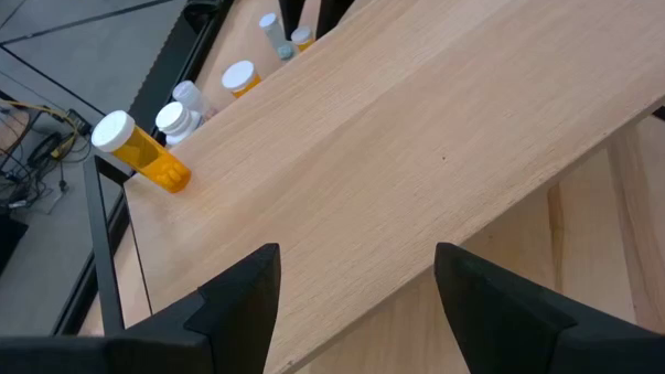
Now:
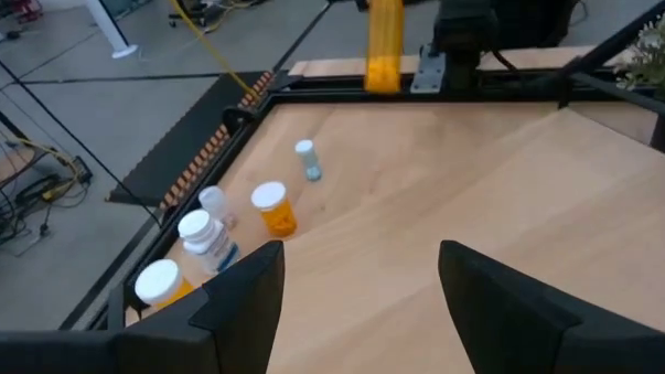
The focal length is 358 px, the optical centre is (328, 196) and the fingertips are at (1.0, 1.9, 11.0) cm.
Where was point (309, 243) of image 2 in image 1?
[265, 87]
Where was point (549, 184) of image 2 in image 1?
out of view
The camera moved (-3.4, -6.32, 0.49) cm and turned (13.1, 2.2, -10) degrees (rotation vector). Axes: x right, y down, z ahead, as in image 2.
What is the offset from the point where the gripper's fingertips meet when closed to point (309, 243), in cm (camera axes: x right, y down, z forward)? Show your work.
Same point in image 1: (265, 87)
Lens distortion: small
Without the rotation = (265, 87) rotated by (-13.1, -2.2, 10) degrees = (266, 161)
Parallax in y = 161 - 243 = -82 px
Pixels from centre = 161 - 196 = -35 px
Depth = (focal length × move down - pixels from centre × move ahead) / parallax = (358 × (-6.32) - (-35) × 0.49) / (-82) = (-2262.56 - (-17.15)) / (-82) = -2245.41 / (-82) = 27.4 cm
Right of the camera = (x - centre x) × depth / focal length = (309 - 328) × 27.4 / 358 = -1.5 cm
Down from the camera = (y - centre y) × depth / focal length = (243 - 196) × 27.4 / 358 = 3.6 cm
From the fingertips = (right, down, depth) - fingertips = (-1.5, 3.6, 27.4) - (1.0, 1.9, 11.0) = (-2.5, 1.7, 16.4) cm
Would the fingertips close on that exact spot? no
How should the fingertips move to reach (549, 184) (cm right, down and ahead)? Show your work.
Same point in image 1: out of view, so can't triangulate
Estimated depth ≈ 26.5 cm
Right of the camera ≈ 16.6 cm
Down from the camera ≈ -0.9 cm
From the fingertips = (right, down, depth) - fingertips = (16.6, -0.9, 26.5) - (1.0, 1.9, 11.0) = (15.6, -2.8, 15.5) cm
Would the fingertips close on that exact spot? no
